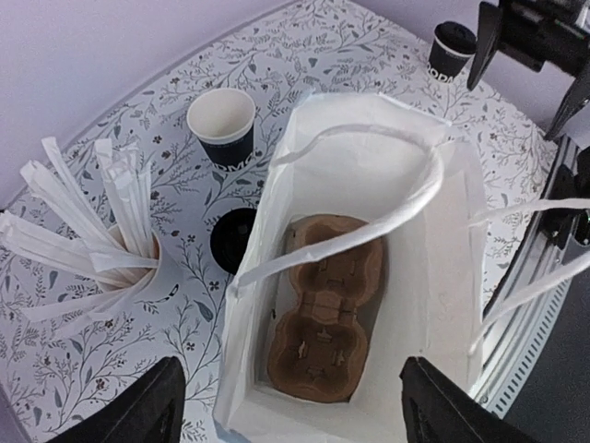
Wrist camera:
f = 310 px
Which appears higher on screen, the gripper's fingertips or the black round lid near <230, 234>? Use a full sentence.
In the photo, the black round lid near <230, 234> appears higher than the gripper's fingertips.
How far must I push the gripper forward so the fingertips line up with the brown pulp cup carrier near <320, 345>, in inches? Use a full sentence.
Projected onto the approach axis, the distance from the fingertips to the brown pulp cup carrier near <320, 345> comes to 7.7 inches.
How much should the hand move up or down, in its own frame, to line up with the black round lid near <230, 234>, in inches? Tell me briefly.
It's 4.5 inches down.
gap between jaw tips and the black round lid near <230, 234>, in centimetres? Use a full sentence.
The black round lid near <230, 234> lies roughly 33.5 centimetres from the fingertips.
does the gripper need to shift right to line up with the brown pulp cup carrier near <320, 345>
yep
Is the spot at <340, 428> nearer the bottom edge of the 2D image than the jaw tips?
Yep.
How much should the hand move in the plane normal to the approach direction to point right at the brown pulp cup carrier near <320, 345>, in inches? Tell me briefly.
You'd move 1.3 inches to the right and 8.3 inches down.
